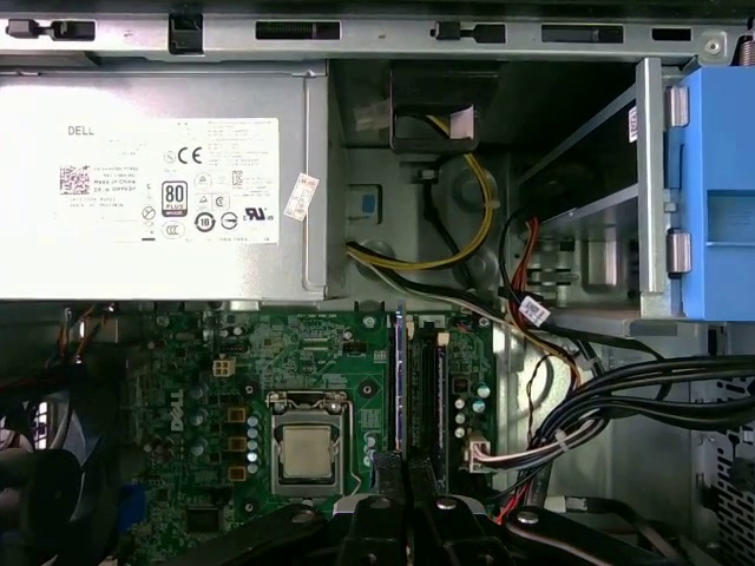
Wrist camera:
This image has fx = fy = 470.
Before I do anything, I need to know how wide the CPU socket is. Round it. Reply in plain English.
Best guess: 2in.
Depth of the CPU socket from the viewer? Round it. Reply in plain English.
Close to 11in.
